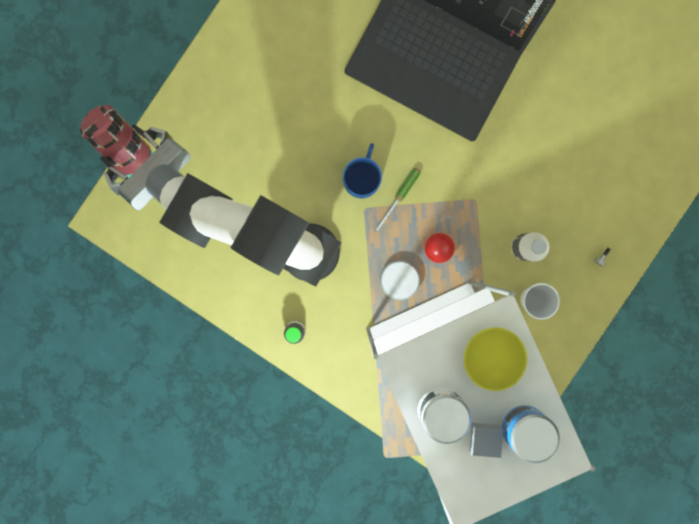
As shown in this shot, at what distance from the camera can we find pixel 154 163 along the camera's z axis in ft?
7.102

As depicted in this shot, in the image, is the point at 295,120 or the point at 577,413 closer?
the point at 295,120

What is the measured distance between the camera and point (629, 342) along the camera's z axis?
330.4 cm

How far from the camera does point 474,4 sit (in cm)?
238.2

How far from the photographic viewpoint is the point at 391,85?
2452mm

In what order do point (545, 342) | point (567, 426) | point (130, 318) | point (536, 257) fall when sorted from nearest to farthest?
point (567, 426) → point (536, 257) → point (545, 342) → point (130, 318)

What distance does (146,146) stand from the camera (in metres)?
2.297

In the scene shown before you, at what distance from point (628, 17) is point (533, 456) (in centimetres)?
115.6

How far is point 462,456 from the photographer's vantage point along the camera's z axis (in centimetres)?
182.9

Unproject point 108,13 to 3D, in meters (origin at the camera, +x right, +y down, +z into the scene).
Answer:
(-0.695, -0.716, 3.287)

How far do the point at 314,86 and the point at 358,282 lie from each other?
0.435 metres

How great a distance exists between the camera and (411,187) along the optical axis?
245.5 cm

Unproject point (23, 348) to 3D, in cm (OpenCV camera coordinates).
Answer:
(-94.1, 24.9, 329.7)

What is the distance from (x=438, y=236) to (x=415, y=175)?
145 millimetres

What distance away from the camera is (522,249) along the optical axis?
7.653ft

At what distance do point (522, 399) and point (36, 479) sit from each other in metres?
1.933

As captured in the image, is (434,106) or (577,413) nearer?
(434,106)
